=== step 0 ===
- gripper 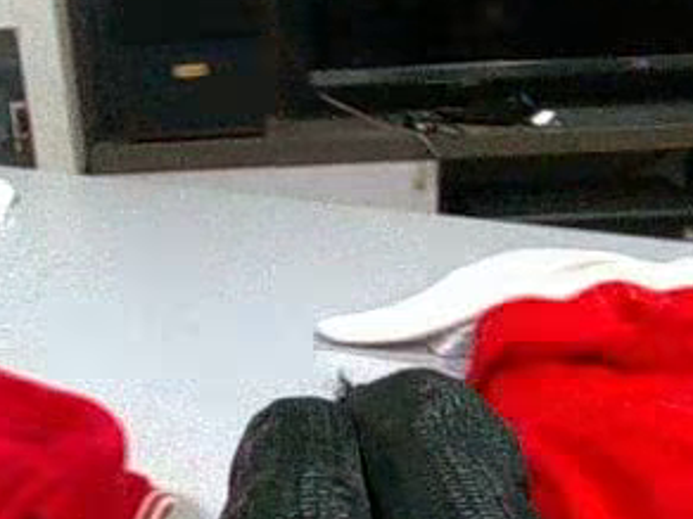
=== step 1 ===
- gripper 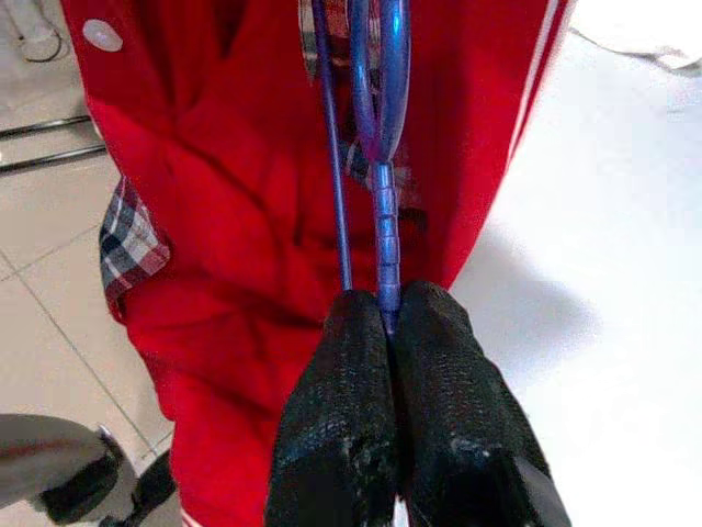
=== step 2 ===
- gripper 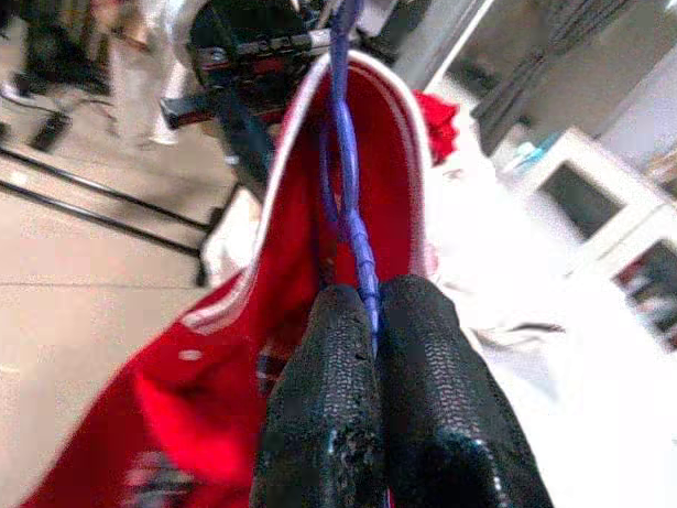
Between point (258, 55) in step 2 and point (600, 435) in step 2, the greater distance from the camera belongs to point (600, 435) in step 2.
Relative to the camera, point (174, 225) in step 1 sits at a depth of 21cm.
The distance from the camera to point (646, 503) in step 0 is 31cm.
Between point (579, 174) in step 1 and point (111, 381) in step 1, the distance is 95cm.
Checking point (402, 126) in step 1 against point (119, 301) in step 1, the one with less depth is point (402, 126) in step 1.
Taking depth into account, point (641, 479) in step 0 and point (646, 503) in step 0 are 1cm apart.
